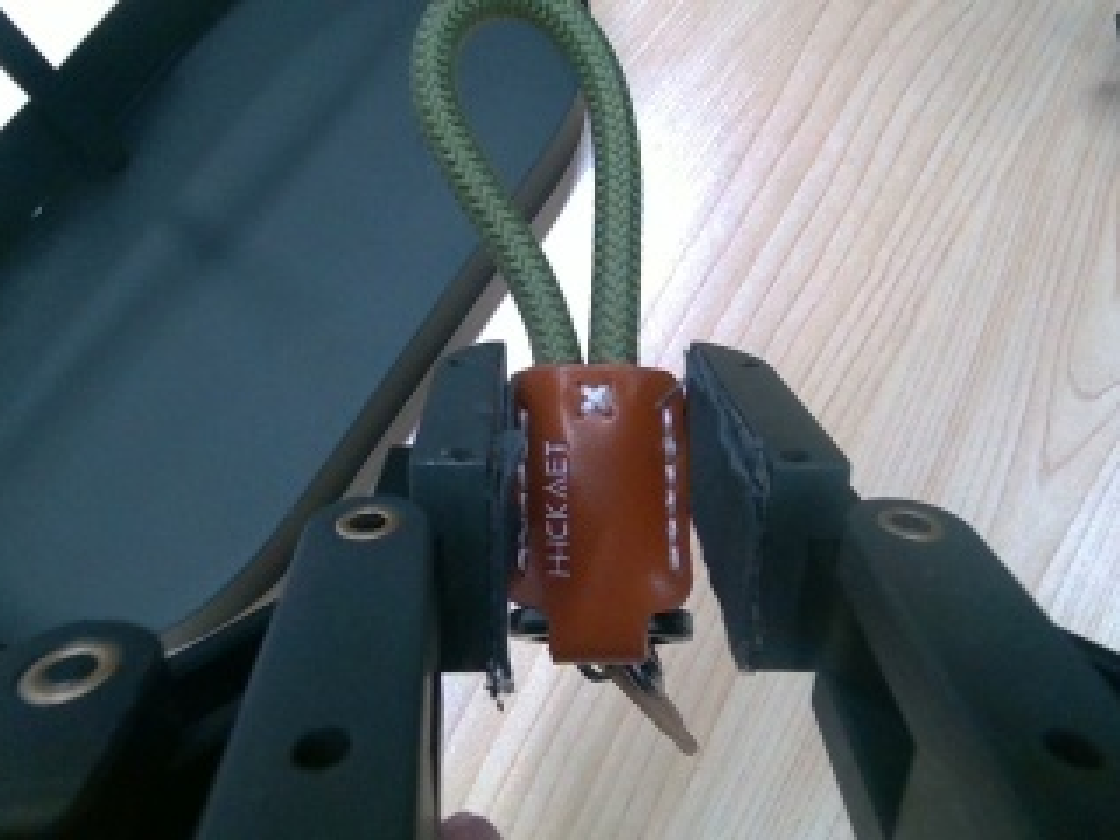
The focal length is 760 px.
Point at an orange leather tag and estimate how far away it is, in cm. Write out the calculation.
Position in the image: (603, 572)
Edge pixels: (602, 365), (602, 663)
Size in pixels = 663 - 365 = 298 px
Actual size ≈ 3.6 cm
Depth = focal length × actual size / size in pixels = 760 × 3.6 / 298 = 9.2 cm
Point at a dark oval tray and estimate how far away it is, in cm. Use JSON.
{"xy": [138, 341], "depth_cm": 25.6}
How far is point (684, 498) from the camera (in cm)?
9.5
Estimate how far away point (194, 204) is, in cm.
26.9
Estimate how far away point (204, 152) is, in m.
0.27
